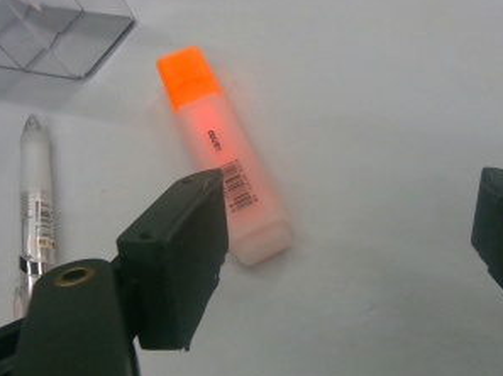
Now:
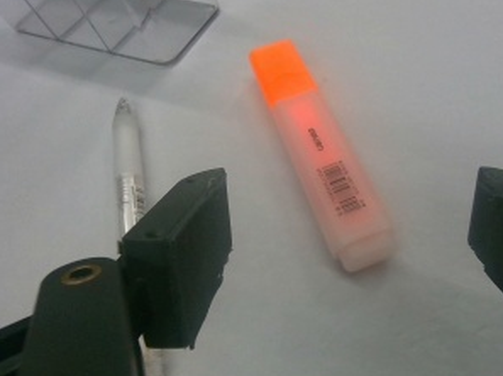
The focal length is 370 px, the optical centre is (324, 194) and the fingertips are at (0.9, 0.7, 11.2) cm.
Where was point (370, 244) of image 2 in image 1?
[261, 237]
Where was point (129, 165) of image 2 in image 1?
[36, 180]
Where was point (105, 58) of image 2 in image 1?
[19, 76]
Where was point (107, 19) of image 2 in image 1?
[20, 38]
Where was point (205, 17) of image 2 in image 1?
[120, 30]
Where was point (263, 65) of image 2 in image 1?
[169, 72]
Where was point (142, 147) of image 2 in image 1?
[52, 162]
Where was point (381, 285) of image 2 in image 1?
[280, 276]
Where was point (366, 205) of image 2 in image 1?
[259, 200]
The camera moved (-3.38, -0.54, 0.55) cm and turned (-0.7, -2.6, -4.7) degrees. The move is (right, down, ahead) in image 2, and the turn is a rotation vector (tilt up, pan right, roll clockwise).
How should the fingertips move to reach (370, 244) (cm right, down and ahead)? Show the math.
In image 1: (261, 237)
Lens distortion: small
Corrected for the turn = (261, 237) rotated by (0.7, 2.6, 4.7) degrees = (275, 228)
Parallax in x = 275 - 370 = -95 px
Pixels from centre = 275 - 324 = -49 px
Depth = (focal length * move right - pixels from centre * move ahead) / parallax = (370 * (-3.38) - (-49) * 0.55) / (-95) = (-1250.6 - (-26.95)) / (-95) = -1223.65 / (-95) = 12.9 cm
Right of the camera = (x - centre x) * depth / focal length = (370 - 324) * 12.9 / 370 = 1.6 cm
Down from the camera = (y - centre y) * depth / focal length = (244 - 194) * 12.9 / 370 = 1.7 cm
From the fingertips = (right, down, depth) - fingertips = (1.6, 1.7, 12.9) - (0.9, 0.7, 11.2) = (0.7, 1.0, 1.7) cm
Is that point where the fingertips would close? maybe
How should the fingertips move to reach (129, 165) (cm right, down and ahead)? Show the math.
In image 1: (36, 180)
Lens distortion: small
Corrected for the turn = (36, 180) rotated by (0.7, 2.6, 4.7) degrees = (64, 154)
Parallax in x = 64 - 129 = -65 px
Pixels from centre = 64 - 324 = -260 px
Depth = (focal length * move right - pixels from centre * move ahead) / parallax = (370 * (-3.38) - (-260) * 0.55) / (-65) = (-1250.6 - (-143)) / (-65) = -1107.6 / (-65) = 17.0 cm
Right of the camera = (x - centre x) * depth / focal length = (129 - 324) * 17.0 / 370 = -9.0 cm
Down from the camera = (y - centre y) * depth / focal length = (165 - 194) * 17.0 / 370 = -1.3 cm
From the fingertips = (right, down, depth) - fingertips = (-9.0, -1.3, 17.0) - (0.9, 0.7, 11.2) = (-9.9, -2.0, 5.8) cm
Is that point where the fingertips would close? no
